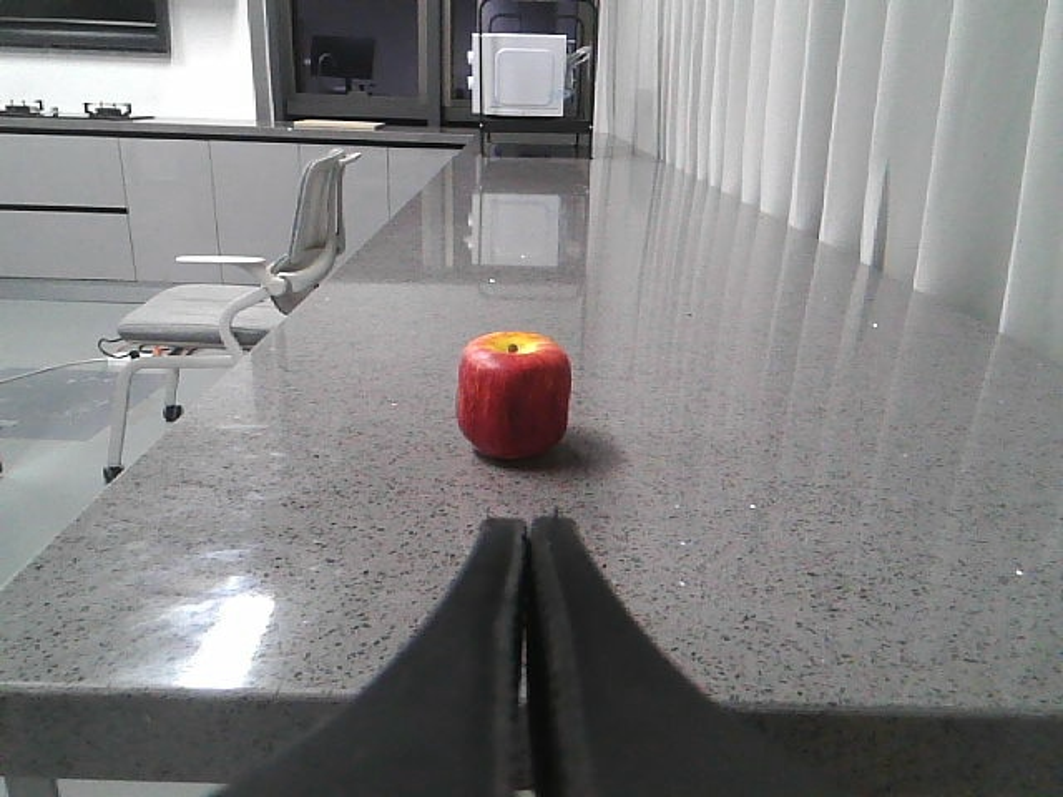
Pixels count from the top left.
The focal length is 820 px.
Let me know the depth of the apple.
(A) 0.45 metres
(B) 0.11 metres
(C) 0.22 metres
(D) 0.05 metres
(A)
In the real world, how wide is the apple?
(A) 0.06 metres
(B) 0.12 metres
(A)
